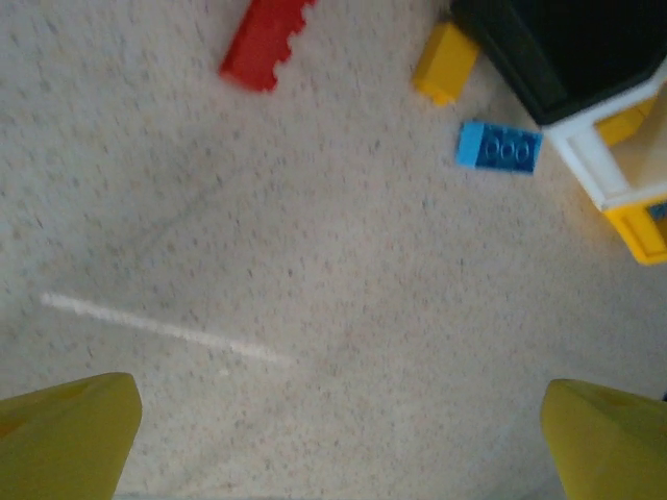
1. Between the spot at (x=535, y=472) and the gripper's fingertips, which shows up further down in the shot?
the spot at (x=535, y=472)
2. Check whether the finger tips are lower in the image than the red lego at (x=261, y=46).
yes
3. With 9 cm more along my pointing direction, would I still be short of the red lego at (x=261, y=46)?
yes
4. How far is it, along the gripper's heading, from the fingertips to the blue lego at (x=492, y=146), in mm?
roughly 229 mm
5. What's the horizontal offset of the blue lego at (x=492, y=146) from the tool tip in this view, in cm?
right: 11.0 cm
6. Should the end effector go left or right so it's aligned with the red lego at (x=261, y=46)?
left
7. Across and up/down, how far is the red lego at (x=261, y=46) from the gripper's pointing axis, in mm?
left: 39 mm; up: 72 mm
